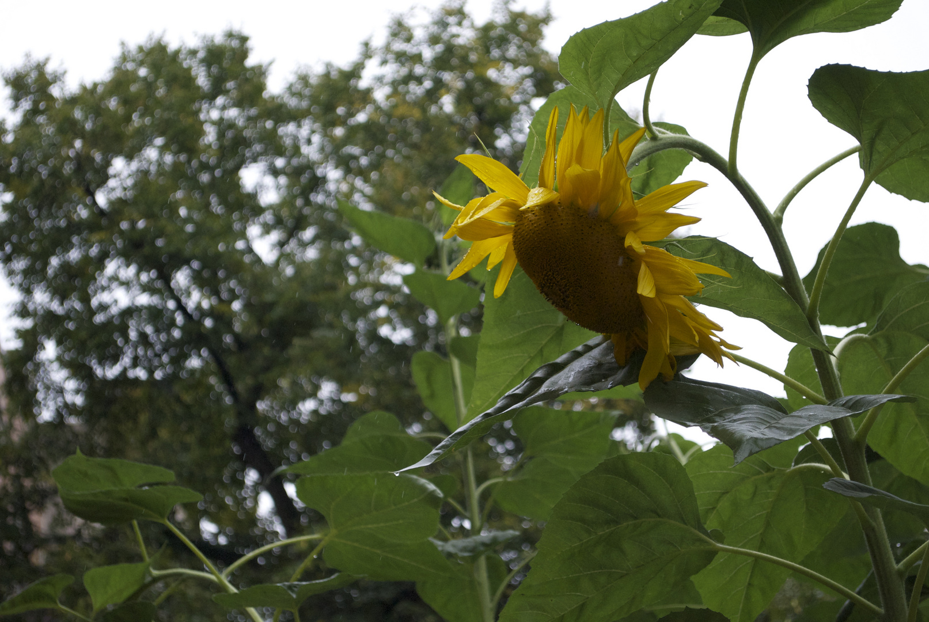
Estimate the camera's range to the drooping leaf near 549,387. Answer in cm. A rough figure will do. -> 81
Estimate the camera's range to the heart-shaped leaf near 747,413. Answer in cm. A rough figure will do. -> 77
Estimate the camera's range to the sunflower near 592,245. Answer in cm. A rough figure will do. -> 81
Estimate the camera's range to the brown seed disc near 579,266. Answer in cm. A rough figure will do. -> 81
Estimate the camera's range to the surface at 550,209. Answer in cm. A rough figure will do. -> 81
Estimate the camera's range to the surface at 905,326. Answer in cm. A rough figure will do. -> 95
